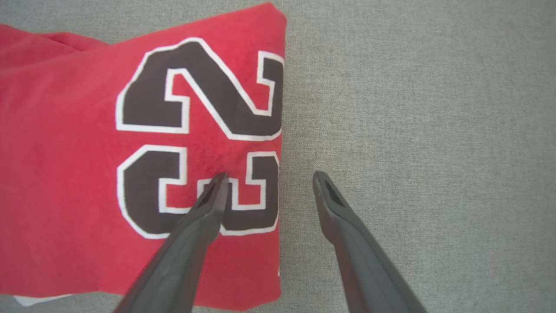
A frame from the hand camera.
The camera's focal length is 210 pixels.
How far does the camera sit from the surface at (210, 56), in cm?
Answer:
10.0
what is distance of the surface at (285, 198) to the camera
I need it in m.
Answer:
0.139
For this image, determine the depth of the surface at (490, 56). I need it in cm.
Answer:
15.7
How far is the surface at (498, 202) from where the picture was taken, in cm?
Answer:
14.1
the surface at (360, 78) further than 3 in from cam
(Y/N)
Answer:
Y
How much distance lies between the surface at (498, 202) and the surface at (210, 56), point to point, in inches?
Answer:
8.0
